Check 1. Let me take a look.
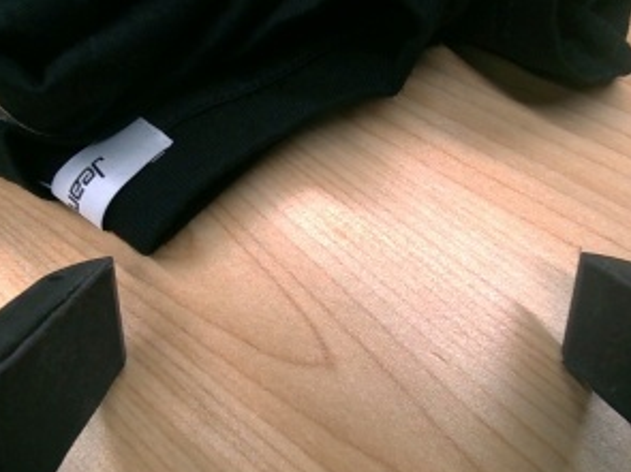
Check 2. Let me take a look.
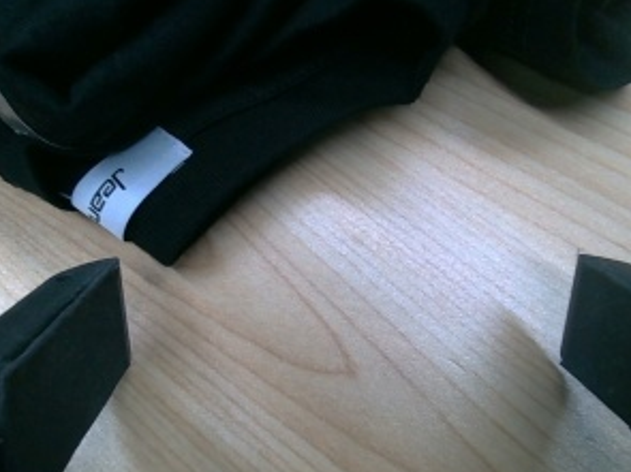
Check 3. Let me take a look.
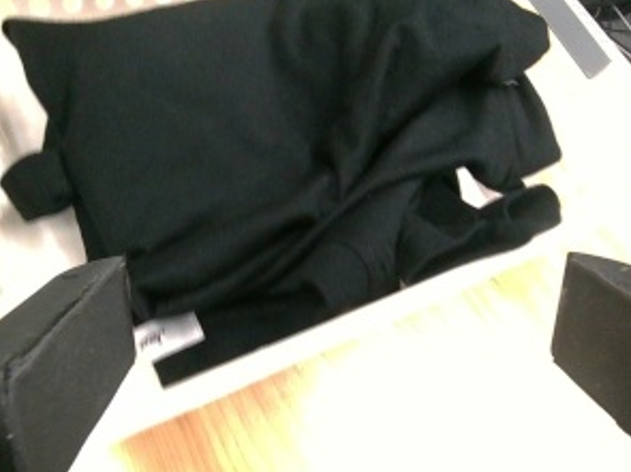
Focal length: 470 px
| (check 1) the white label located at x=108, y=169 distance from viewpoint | 9.7 centimeters |
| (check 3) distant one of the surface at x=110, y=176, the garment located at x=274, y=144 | The garment located at x=274, y=144 |
